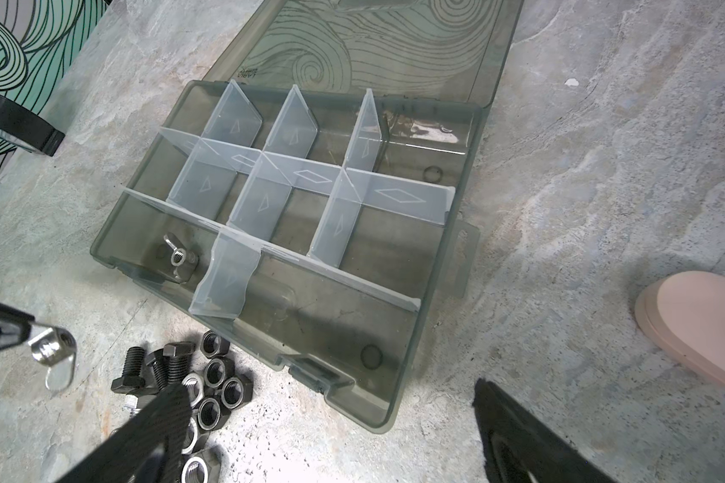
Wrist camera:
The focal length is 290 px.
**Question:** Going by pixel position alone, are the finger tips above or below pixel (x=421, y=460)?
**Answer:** Above

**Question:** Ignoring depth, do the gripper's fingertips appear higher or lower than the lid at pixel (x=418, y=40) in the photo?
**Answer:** Lower

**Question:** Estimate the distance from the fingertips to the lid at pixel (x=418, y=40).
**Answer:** Roughly 317 mm

